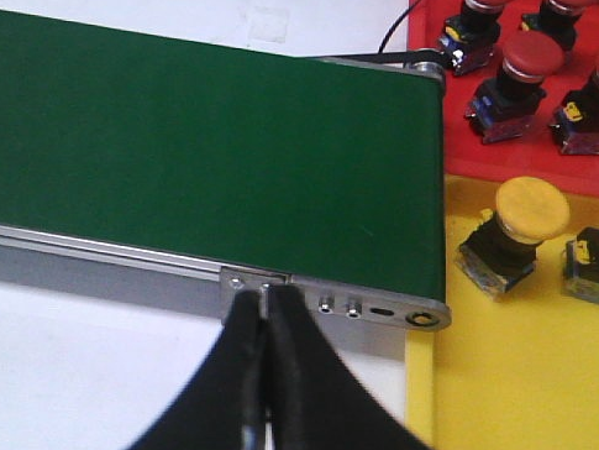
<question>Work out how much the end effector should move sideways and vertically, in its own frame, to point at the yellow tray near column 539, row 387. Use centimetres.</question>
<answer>It's 14.9 centimetres to the right and 15.7 centimetres down in the gripper's frame.</answer>
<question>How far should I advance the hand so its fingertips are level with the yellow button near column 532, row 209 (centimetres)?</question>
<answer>18.6 centimetres forward.</answer>
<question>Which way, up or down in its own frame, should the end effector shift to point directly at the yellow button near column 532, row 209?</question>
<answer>It's down.</answer>
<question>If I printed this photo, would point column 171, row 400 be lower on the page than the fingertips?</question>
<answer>Yes.</answer>
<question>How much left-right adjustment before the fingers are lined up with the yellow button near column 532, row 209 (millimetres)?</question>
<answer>Should be 138 millimetres to the right.</answer>
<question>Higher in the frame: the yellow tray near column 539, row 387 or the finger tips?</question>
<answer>The finger tips are higher in the frame.</answer>
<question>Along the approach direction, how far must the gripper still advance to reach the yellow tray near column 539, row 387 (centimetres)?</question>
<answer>17.0 centimetres along the approach axis.</answer>
